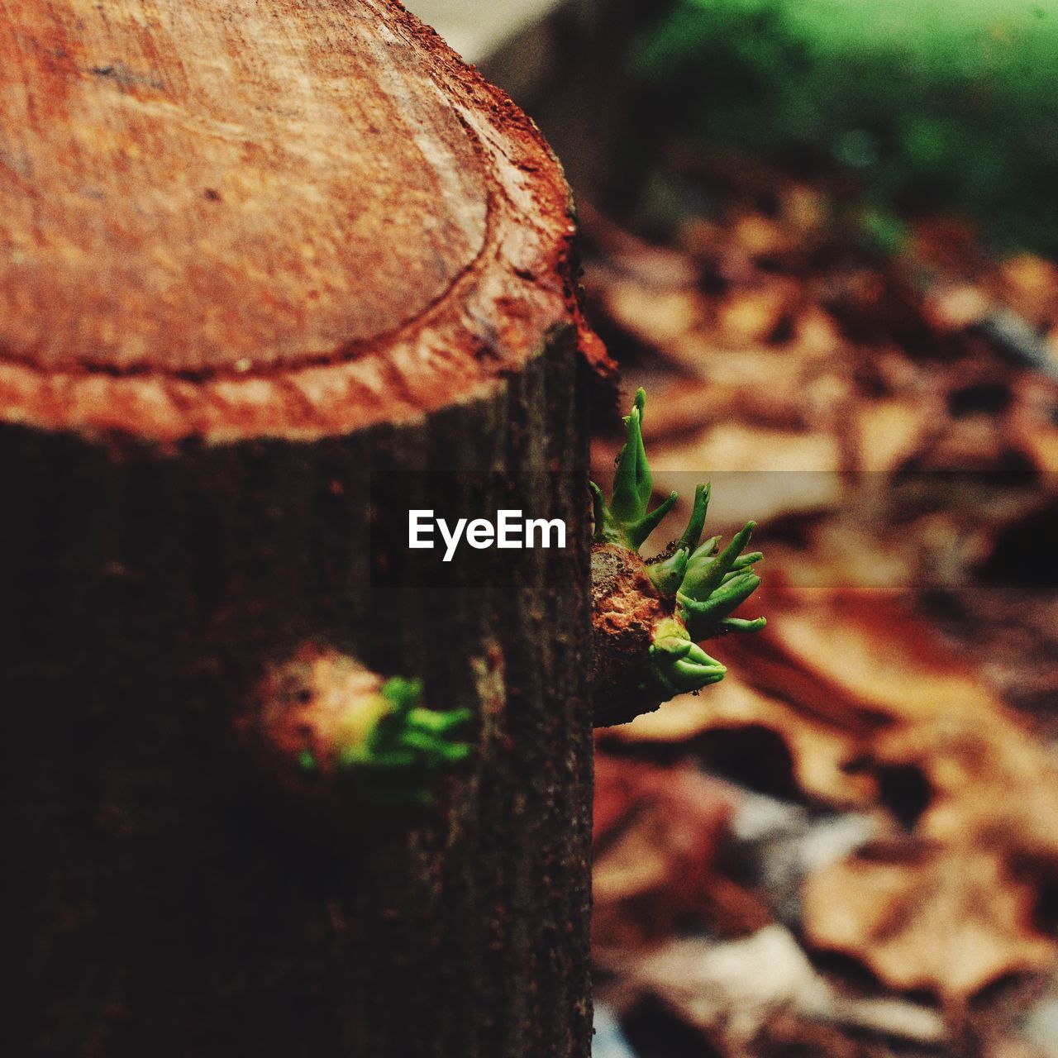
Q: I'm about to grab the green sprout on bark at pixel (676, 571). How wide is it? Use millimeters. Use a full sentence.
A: The width across the green sprout on bark at pixel (676, 571) works out to 23 millimeters.
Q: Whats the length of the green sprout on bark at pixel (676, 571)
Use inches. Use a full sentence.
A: The overall length of the green sprout on bark at pixel (676, 571) works out to 1.7 inches.
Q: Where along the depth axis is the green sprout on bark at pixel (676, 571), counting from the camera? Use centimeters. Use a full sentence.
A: The green sprout on bark at pixel (676, 571) has a depth from the camera of 26.0 centimeters.
